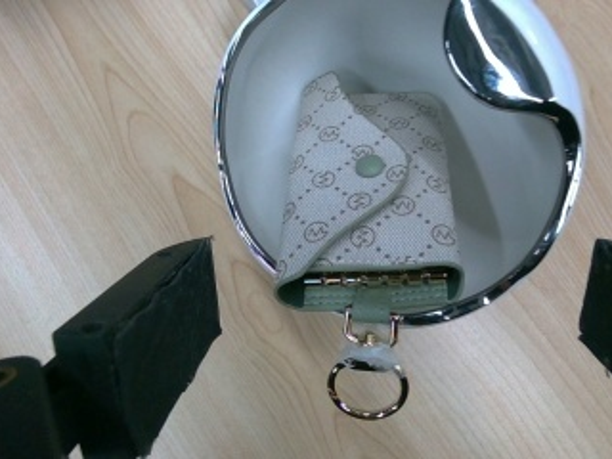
Range to the grey patterned key pouch @ (368, 259)? Use cm. Just the number.
13.6
Give your best guess for how wide the grey patterned key pouch @ (368, 259) is. Use cm. Just the number.
6.0
